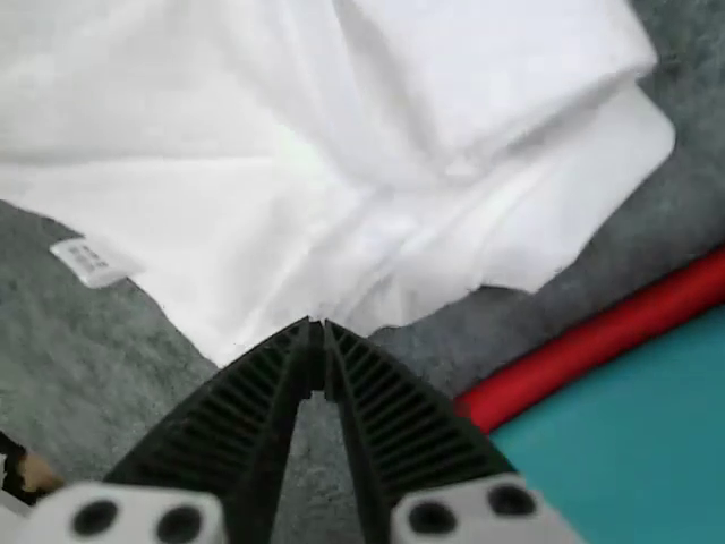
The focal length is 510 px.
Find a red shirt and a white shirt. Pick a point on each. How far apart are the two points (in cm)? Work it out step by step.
Red shirt: pixel (589, 340), depth ≈ 16.0 cm
White shirt: pixel (340, 147), depth ≈ 13.5 cm
Offset in the image plane ≈ 9.4 cm
Depth offset = 16.0 - 13.5 = 2.5 cm
Distance = sqrt(offset in the image plane^2 + depth offset^2) = sqrt(9.4^2 + 2.5^2) = 9.7 cm
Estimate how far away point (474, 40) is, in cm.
11.8
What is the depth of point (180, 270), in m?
0.16
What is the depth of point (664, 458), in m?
0.16
